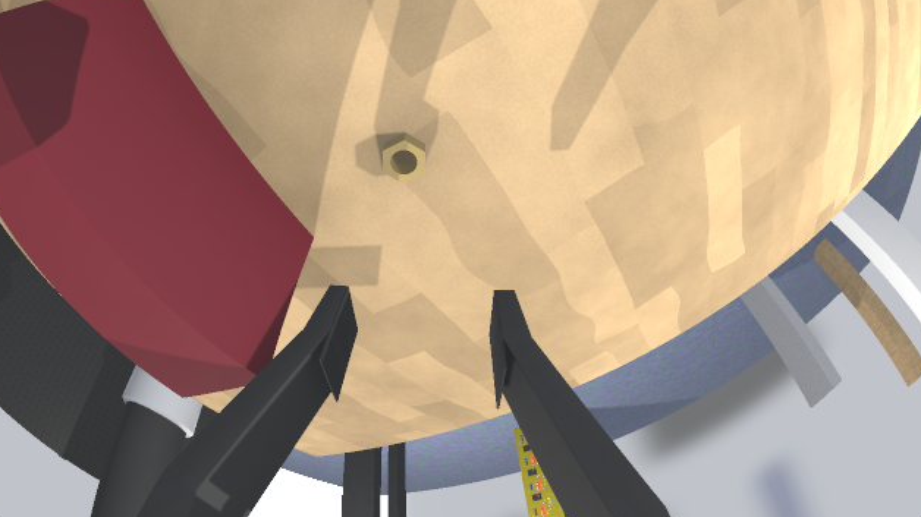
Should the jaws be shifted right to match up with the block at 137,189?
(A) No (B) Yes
A
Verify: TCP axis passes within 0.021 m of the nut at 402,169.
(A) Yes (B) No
B
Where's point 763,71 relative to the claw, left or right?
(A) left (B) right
B
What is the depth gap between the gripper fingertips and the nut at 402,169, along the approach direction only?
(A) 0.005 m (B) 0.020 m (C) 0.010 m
B
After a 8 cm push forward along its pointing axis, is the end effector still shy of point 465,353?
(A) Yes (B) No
B
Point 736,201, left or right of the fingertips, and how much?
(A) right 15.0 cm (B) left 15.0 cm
A
